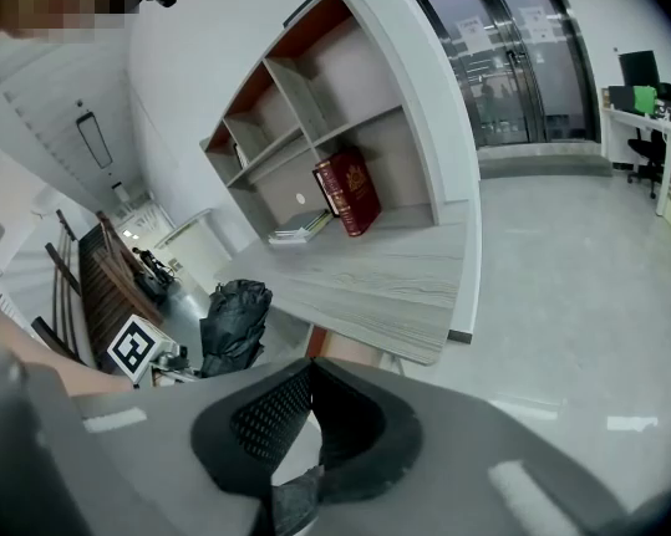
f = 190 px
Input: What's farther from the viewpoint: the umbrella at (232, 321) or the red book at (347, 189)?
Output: the red book
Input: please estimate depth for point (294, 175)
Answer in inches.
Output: around 29 in
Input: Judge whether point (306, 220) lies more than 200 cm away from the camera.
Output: no
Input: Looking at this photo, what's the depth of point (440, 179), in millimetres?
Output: around 432 mm
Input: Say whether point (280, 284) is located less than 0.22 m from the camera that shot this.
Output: no
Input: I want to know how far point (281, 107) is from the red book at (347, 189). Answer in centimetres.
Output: around 42 cm
